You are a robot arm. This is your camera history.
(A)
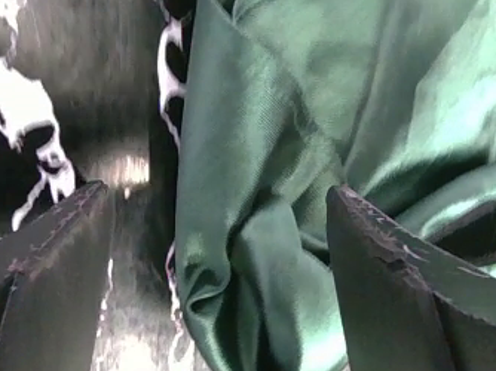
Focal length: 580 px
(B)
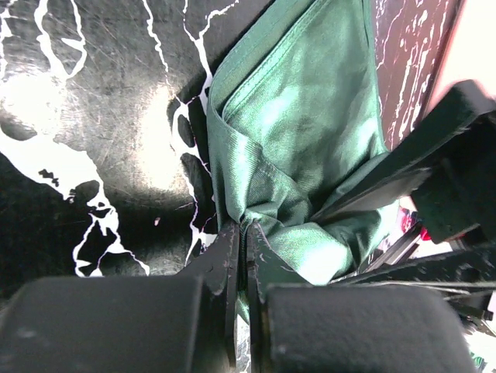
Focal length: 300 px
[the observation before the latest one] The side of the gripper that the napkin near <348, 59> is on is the right.
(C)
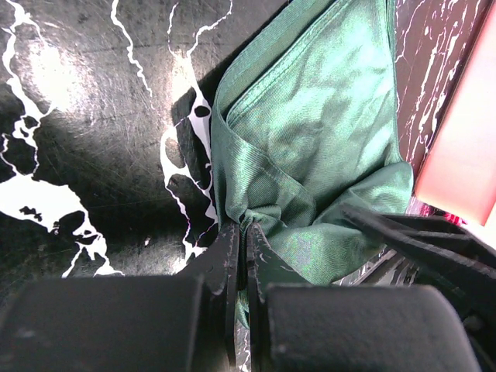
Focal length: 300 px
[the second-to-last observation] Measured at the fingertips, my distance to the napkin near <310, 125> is 82 millimeters.
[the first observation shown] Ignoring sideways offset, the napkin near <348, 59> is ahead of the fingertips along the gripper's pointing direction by 69 millimeters.
